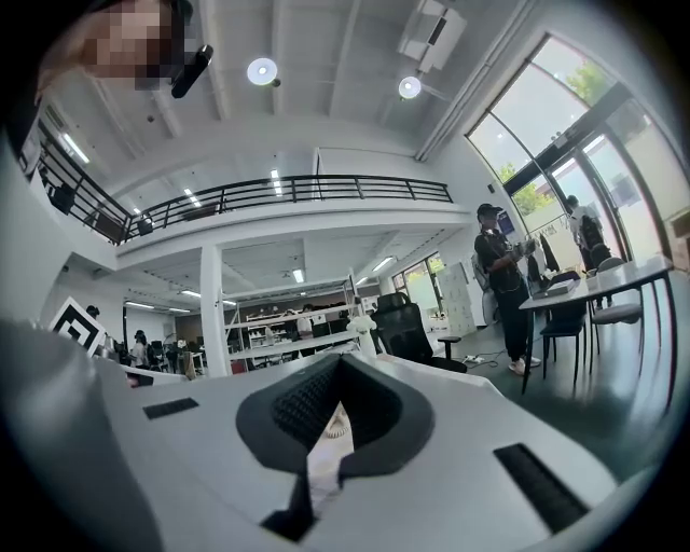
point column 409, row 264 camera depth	5425 millimeters
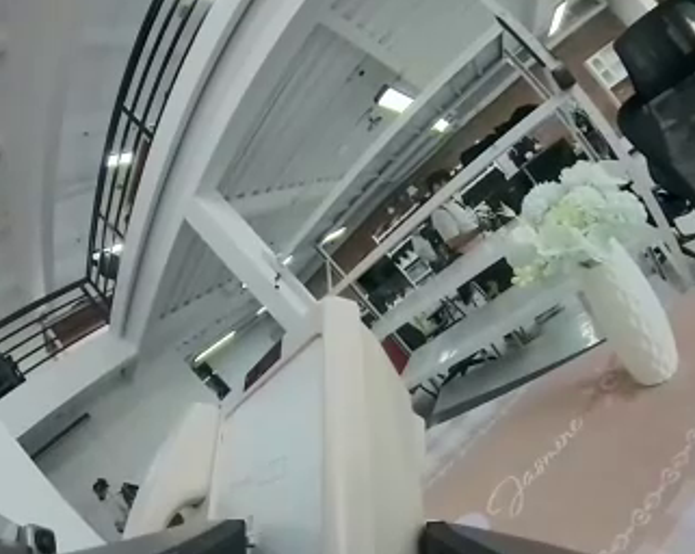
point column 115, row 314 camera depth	3209 millimeters
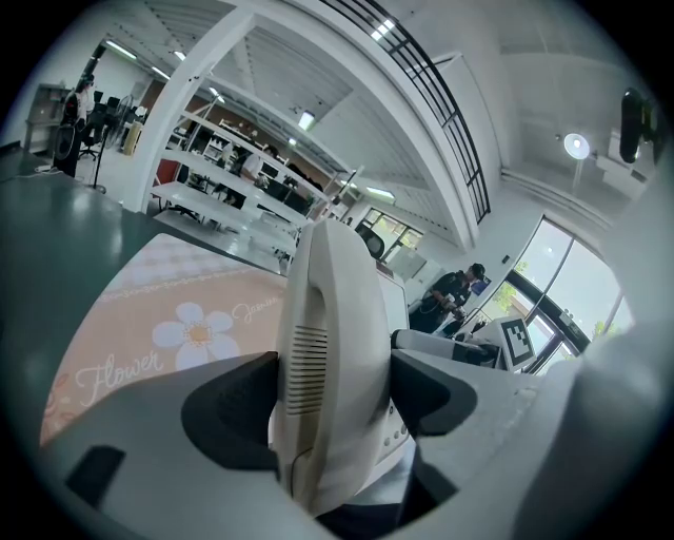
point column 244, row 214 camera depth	1913 millimeters
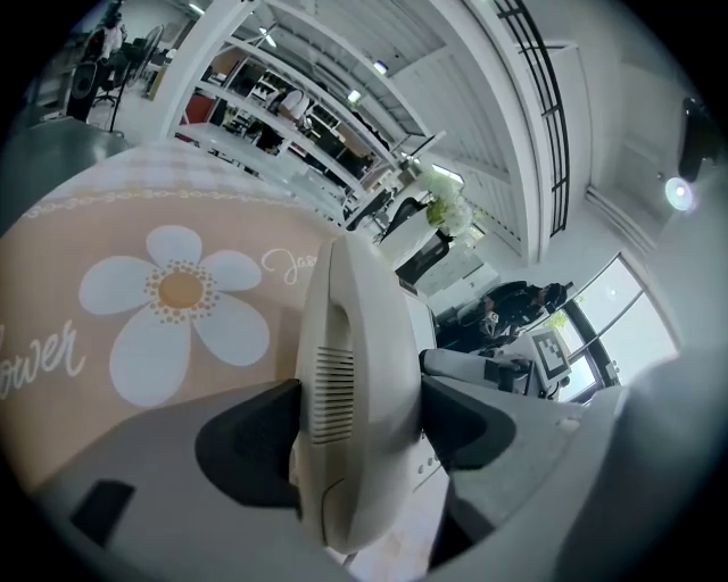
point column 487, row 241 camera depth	3388 millimeters
